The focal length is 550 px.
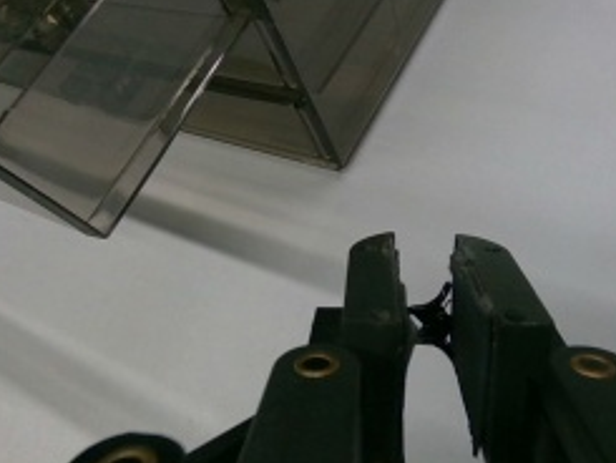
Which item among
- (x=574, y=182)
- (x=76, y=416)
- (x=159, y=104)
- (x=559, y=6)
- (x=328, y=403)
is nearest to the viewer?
(x=328, y=403)

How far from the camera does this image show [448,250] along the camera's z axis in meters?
0.17

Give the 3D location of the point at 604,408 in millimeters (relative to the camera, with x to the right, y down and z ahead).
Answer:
(33, 20, 57)

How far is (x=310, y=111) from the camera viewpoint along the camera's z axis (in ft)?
0.57

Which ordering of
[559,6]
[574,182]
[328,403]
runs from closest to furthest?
[328,403] < [574,182] < [559,6]

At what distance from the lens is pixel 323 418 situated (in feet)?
0.20

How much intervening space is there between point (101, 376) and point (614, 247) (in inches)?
6.58

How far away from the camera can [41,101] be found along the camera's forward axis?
109 mm

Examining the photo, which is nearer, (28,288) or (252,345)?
(252,345)

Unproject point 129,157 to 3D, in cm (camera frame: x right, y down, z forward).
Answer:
(-3.9, -1.6, 12.7)

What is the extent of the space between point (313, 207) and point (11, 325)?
4.75 inches

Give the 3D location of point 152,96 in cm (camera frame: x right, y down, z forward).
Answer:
(-3.4, -3.0, 12.9)

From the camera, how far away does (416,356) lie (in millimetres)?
152

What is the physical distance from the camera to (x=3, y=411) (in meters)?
0.20

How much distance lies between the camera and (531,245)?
158mm

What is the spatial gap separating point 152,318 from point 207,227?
38mm

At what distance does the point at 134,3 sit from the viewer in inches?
4.76

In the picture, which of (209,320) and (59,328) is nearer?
(209,320)

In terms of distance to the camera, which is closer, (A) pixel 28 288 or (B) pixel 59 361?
(B) pixel 59 361

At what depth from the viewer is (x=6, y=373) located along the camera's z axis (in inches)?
8.04

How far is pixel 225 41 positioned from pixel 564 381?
0.376 feet

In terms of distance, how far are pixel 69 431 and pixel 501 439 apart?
15.4 cm

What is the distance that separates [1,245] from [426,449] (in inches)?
7.64
